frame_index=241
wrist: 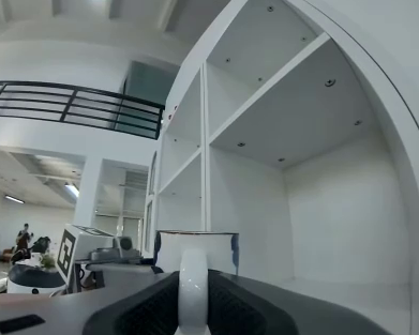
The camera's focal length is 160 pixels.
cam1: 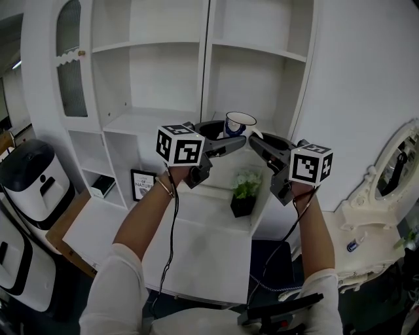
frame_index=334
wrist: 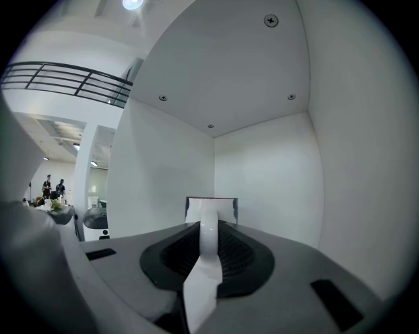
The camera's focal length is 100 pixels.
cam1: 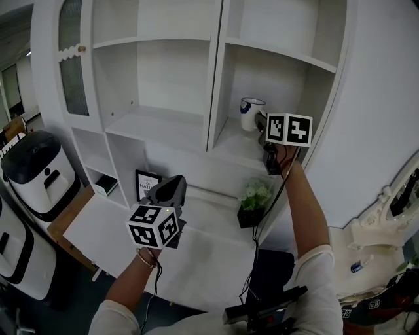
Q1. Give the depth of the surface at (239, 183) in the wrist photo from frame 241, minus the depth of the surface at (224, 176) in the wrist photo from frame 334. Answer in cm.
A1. 6.4

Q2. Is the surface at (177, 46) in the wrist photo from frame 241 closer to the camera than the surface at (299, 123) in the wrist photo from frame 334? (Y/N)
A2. N.

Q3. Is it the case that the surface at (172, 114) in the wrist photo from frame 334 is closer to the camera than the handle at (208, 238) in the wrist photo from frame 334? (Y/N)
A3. N.

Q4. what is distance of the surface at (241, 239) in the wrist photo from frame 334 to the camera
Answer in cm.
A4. 6.5

